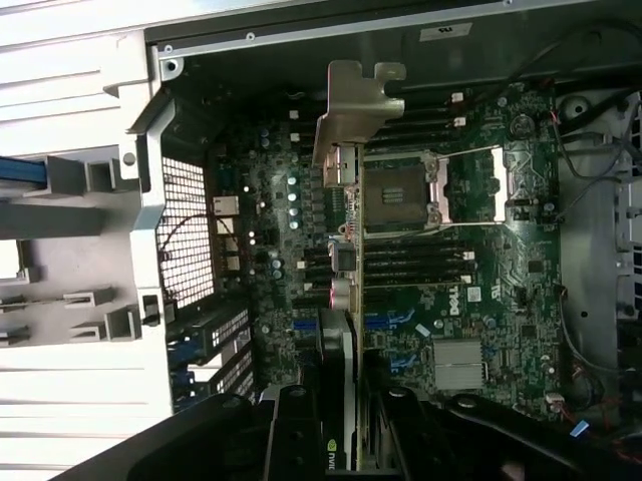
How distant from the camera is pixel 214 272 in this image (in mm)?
355

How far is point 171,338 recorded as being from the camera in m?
0.270

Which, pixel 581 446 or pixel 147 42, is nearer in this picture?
pixel 581 446

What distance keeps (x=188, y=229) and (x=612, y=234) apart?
370 millimetres

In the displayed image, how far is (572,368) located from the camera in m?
0.349

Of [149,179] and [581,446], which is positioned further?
[149,179]

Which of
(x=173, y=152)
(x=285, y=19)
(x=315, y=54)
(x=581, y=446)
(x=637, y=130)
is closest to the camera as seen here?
(x=581, y=446)

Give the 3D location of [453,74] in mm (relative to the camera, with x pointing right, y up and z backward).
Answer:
(110, 140, -322)

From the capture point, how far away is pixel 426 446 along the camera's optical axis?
0.080 metres

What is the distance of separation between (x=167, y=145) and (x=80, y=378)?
32.8 centimetres

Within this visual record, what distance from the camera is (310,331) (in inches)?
15.02

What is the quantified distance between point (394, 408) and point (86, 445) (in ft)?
1.604

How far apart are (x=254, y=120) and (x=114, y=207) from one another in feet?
0.593

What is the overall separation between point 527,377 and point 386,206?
0.201m

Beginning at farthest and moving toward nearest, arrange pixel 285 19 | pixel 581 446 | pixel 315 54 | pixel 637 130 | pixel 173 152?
pixel 637 130, pixel 173 152, pixel 315 54, pixel 285 19, pixel 581 446

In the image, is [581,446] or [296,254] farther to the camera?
[296,254]

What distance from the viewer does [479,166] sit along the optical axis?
350mm

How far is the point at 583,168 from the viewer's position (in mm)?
350

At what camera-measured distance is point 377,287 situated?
1.204ft

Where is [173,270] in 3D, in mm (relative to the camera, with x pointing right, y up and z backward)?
(-107, -18, -287)

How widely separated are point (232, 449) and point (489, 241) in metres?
0.315

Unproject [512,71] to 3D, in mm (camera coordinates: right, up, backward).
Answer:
(157, 142, -320)

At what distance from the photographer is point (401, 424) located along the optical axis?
90mm
